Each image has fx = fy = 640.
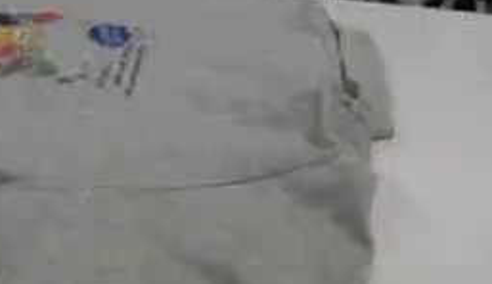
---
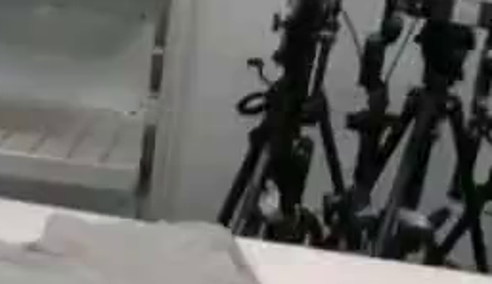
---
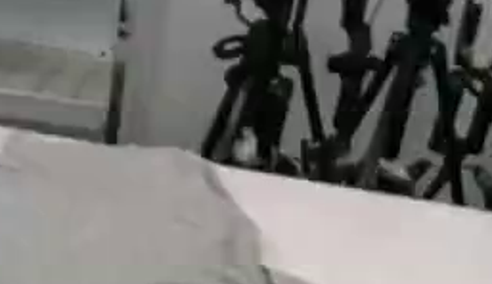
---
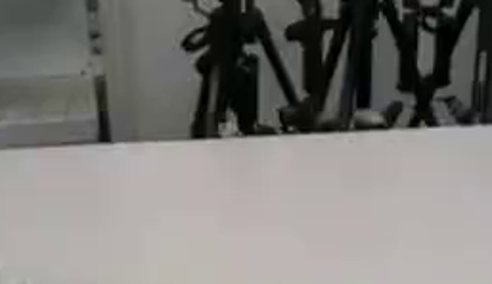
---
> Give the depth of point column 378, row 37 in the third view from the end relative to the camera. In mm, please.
Point column 378, row 37 in the third view from the end appears at a camera distance of 1121 millimeters.
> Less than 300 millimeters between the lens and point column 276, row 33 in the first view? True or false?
False.
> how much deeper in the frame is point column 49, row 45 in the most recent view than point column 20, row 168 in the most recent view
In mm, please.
The extra depth of point column 49, row 45 in the most recent view over point column 20, row 168 in the most recent view is 752 millimeters.
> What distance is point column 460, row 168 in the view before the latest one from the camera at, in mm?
The distance from the camera to point column 460, row 168 in the view before the latest one is 1261 millimeters.
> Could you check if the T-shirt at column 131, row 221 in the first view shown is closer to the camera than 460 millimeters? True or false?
True.
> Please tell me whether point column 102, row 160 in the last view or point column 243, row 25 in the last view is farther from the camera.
In terms of distance to the camera, between point column 102, row 160 in the last view and point column 243, row 25 in the last view the larger belongs to point column 243, row 25 in the last view.
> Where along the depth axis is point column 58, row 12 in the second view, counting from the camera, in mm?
Along the camera's viewing axis, point column 58, row 12 in the second view is 1313 millimeters out.
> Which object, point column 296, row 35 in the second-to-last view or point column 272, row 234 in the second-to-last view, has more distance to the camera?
Comparing point column 272, row 234 in the second-to-last view and point column 296, row 35 in the second-to-last view, the more distant object is point column 296, row 35 in the second-to-last view.
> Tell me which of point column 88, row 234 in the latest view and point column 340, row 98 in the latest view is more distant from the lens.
Between point column 88, row 234 in the latest view and point column 340, row 98 in the latest view, the one lying at greater depth is point column 340, row 98 in the latest view.
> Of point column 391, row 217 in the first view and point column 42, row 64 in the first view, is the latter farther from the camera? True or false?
True.
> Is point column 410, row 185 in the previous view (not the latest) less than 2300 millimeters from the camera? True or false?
True.
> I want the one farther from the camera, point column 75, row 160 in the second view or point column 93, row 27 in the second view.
Between point column 75, row 160 in the second view and point column 93, row 27 in the second view, the one lying at greater depth is point column 93, row 27 in the second view.
